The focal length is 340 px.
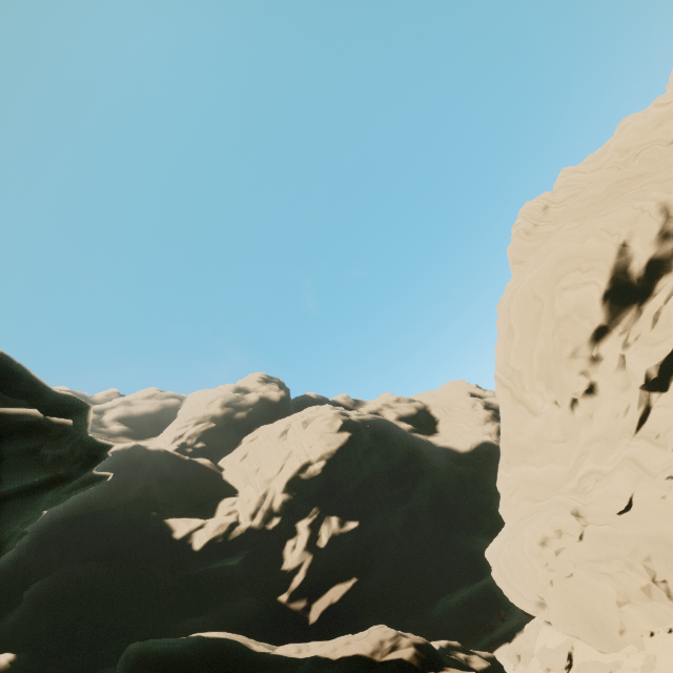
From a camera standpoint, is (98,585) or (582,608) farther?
(98,585)

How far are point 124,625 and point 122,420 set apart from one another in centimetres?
5060

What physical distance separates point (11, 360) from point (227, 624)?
36.4 m

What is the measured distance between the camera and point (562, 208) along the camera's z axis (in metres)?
37.8

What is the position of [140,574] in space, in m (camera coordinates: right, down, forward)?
(-22.44, 27.25, 38.50)

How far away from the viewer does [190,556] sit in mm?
41250

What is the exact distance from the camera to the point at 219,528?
145ft

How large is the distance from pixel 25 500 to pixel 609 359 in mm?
28375

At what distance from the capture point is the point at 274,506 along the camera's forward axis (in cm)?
4688

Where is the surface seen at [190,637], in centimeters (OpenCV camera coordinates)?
(-570, 1180, 1318)

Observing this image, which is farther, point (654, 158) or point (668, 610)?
point (654, 158)

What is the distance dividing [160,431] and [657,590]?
81283 mm

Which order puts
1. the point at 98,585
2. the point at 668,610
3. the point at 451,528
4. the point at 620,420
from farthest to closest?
the point at 451,528
the point at 98,585
the point at 620,420
the point at 668,610

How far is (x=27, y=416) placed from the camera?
255 inches

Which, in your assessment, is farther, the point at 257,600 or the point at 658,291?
the point at 257,600

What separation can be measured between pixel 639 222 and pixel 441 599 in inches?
1843

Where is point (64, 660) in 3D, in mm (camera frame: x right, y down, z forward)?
(-22922, 27355, 28375)

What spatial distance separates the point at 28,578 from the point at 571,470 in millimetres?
57669

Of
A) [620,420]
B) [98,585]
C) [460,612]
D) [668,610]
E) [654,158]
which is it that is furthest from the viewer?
[460,612]

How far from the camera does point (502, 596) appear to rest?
150 ft

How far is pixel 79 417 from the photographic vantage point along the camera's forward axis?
38.3ft

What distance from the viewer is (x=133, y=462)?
54.2 meters

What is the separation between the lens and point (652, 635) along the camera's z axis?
1627 centimetres
